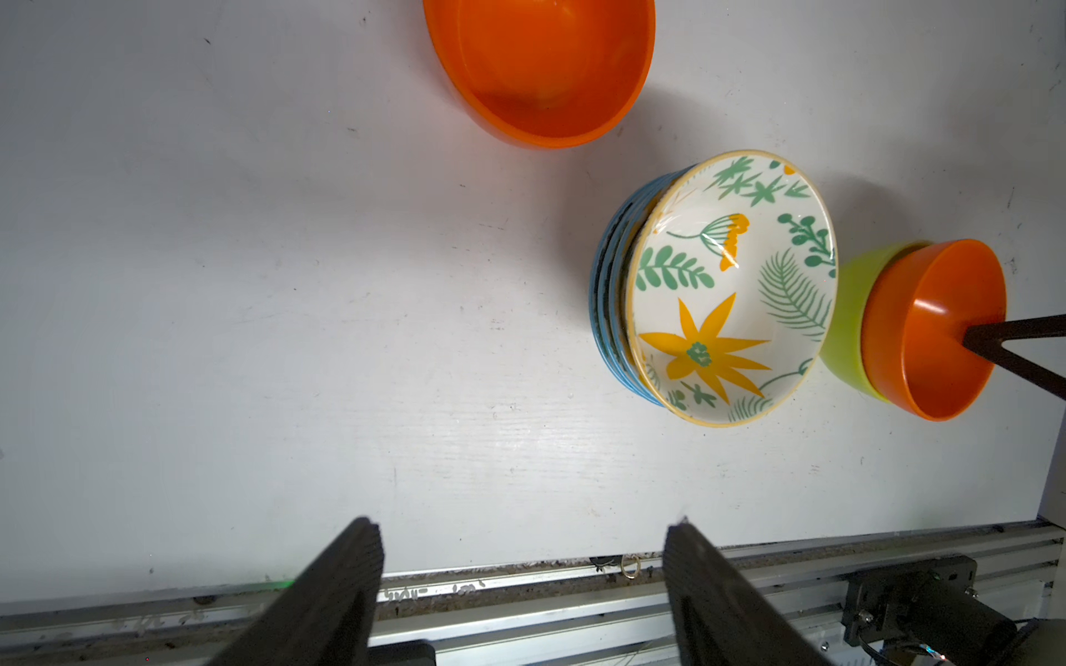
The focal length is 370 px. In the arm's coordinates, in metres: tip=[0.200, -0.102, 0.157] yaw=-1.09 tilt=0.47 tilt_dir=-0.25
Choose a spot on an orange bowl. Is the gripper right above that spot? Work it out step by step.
Orange bowl: at (546, 63)
Where the gripper would land: (451, 383)
Error right in the picture: about 0.056 m
Error up in the picture: about 0.175 m
Picture right, in the arm's axes = (cos(yaw), sin(yaw)) = (cos(-1.09), sin(-1.09)) = (0.462, -0.887)
Picture up, in the arm's axes = (-sin(yaw), cos(yaw)) = (0.887, 0.462)
Move = error right * picture right + error up * picture up = 0.056 * (0.462, -0.887) + 0.175 * (0.887, 0.462) = (0.181, 0.031) m
New position = tip + move = (0.200, -0.102) + (0.181, 0.031) = (0.381, -0.071) m
Distance to move = sqrt(0.181^2 + 0.031^2) = 0.184 m
Lined up (within 0.02 m)? 0.184 >= 0.02, so no
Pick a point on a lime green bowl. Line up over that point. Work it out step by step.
Lime green bowl: at (841, 350)
Where the gripper would land: (451, 383)
Error right in the picture: about 0.272 m
Error up in the picture: about 0.011 m
Picture right, in the arm's axes = (cos(yaw), sin(yaw)) = (cos(-1.09), sin(-1.09)) = (0.462, -0.887)
Picture up, in the arm's axes = (-sin(yaw), cos(yaw)) = (0.887, 0.462)
Move = error right * picture right + error up * picture up = 0.272 * (0.462, -0.887) + 0.011 * (0.887, 0.462) = (0.135, -0.236) m
New position = tip + move = (0.200, -0.102) + (0.135, -0.236) = (0.335, -0.338) m
Distance to move = sqrt(0.135^2 + (-0.236)^2) = 0.272 m
Lined up before moving (within 0.02 m)? 0.272 >= 0.02, so no
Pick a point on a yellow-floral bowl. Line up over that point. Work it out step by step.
Yellow-floral bowl: at (730, 281)
Where the gripper would land: (451, 383)
Error right in the picture: about 0.158 m
Error up in the picture: about 0.059 m
Picture right, in the arm's axes = (cos(yaw), sin(yaw)) = (cos(-1.09), sin(-1.09)) = (0.462, -0.887)
Picture up, in the arm's axes = (-sin(yaw), cos(yaw)) = (0.887, 0.462)
Move = error right * picture right + error up * picture up = 0.158 * (0.462, -0.887) + 0.059 * (0.887, 0.462) = (0.125, -0.113) m
New position = tip + move = (0.200, -0.102) + (0.125, -0.113) = (0.325, -0.215) m
Distance to move = sqrt(0.125^2 + (-0.113)^2) = 0.169 m
Lined up before moving (within 0.02 m)? 0.169 >= 0.02, so no
